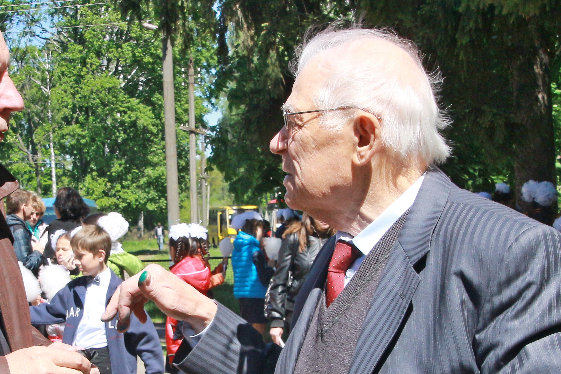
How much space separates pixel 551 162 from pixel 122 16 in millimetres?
5751

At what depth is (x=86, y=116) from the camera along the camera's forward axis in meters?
46.9

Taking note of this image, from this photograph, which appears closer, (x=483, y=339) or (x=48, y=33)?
(x=483, y=339)

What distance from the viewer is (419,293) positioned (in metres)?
1.80

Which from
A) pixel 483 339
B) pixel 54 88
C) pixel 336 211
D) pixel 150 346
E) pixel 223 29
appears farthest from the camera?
pixel 54 88

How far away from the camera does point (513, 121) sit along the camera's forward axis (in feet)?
33.5

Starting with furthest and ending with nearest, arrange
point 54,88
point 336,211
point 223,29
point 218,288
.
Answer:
point 54,88, point 218,288, point 223,29, point 336,211

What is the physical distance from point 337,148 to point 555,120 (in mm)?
16323

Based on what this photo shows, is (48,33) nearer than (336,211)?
No

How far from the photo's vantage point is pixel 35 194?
1007cm

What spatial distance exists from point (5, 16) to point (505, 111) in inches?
1619

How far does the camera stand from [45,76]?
4776cm

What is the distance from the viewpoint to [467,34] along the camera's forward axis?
8.33 m

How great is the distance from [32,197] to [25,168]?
40146 millimetres

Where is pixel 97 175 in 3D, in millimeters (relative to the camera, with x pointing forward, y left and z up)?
(48275, 9945, 608)

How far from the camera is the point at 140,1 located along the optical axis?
39.1ft

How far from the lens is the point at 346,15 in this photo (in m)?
10.1

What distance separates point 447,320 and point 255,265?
812cm

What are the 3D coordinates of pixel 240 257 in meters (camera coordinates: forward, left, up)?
(9.75, 0.44, -0.77)

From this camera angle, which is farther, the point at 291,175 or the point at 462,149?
the point at 462,149

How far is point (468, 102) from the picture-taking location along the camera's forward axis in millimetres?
10057

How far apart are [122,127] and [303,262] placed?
4044 cm

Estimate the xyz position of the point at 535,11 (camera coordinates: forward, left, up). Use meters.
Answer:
(7.10, -1.93, 1.33)
